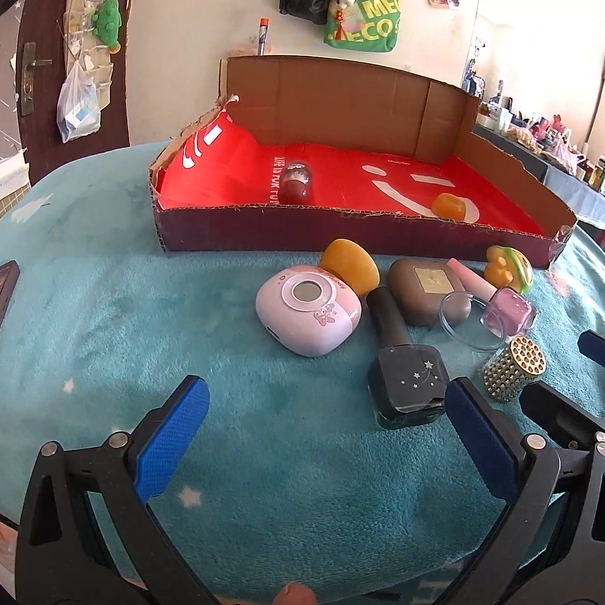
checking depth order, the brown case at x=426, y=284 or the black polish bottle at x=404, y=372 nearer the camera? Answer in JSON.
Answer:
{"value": "black polish bottle"}
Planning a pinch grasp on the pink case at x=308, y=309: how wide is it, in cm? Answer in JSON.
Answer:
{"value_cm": 4.9}
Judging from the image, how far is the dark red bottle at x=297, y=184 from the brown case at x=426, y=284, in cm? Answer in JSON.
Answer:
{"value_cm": 13.2}
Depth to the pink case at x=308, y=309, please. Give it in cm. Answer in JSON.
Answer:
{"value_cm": 13.4}
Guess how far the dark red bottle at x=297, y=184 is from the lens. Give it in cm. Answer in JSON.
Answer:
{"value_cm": 22.4}
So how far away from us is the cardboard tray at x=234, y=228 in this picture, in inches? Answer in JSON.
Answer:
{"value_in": 6.8}
